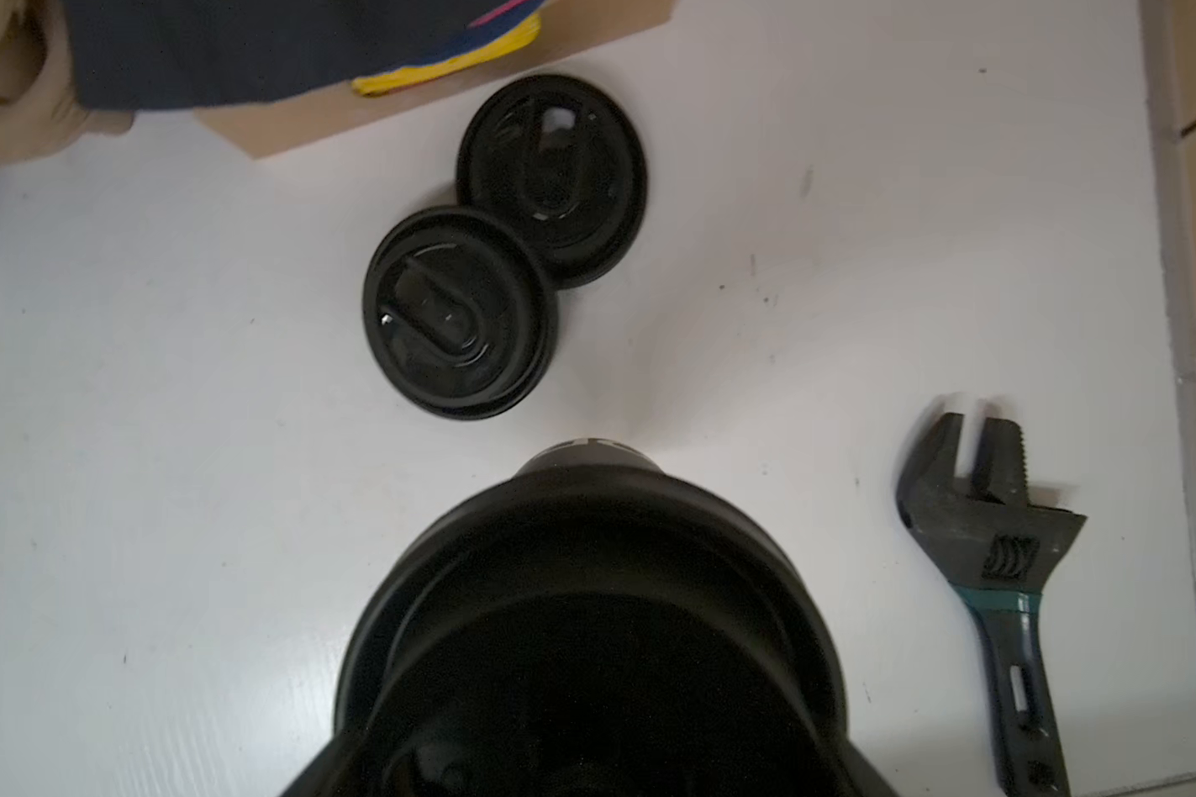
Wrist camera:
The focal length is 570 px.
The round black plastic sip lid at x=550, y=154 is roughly 85 mm across.
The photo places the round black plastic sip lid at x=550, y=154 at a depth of 248 mm.
